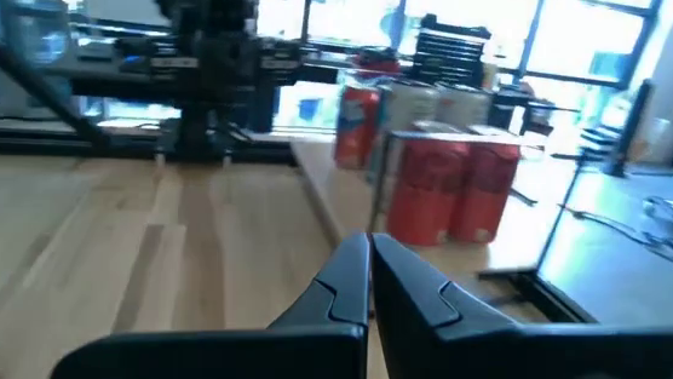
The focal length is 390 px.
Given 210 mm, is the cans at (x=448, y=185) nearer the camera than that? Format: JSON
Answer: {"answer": false}
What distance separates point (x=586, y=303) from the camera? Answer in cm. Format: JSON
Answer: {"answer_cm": 194.0}
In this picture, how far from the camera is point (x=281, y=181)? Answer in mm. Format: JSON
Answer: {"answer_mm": 647}
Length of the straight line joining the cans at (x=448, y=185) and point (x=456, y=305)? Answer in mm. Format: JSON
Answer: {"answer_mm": 334}
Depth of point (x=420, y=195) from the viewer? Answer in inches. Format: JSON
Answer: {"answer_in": 15.0}
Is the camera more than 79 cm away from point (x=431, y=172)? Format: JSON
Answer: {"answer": false}
